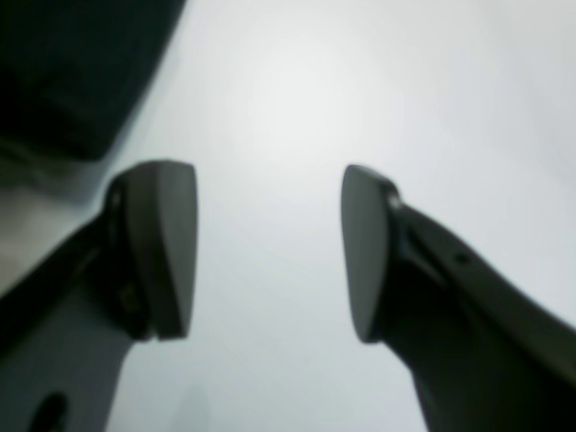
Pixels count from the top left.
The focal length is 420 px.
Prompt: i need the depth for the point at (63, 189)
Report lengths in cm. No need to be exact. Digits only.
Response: 19

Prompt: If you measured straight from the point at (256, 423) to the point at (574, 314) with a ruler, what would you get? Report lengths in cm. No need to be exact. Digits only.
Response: 18

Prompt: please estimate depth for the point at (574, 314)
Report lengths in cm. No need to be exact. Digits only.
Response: 23

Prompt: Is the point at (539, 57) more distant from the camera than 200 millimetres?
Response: Yes

